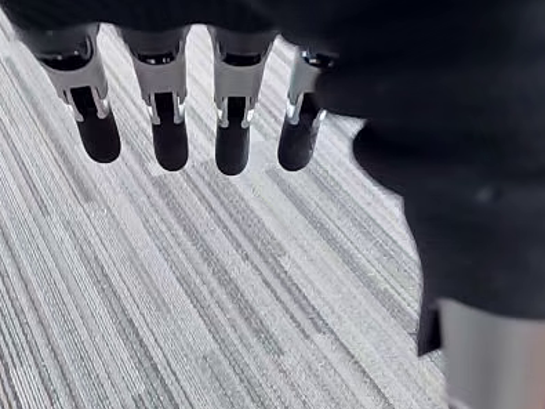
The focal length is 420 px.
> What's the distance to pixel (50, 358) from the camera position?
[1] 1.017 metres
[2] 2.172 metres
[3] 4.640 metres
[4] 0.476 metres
4
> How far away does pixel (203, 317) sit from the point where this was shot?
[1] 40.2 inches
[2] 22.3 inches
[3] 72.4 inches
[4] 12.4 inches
2
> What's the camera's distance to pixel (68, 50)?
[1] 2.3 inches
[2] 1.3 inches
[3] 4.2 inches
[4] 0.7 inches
3
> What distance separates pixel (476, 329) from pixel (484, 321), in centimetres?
0.2 centimetres
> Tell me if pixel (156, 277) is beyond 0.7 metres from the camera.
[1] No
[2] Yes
1
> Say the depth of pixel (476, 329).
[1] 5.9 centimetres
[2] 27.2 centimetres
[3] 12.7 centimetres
1
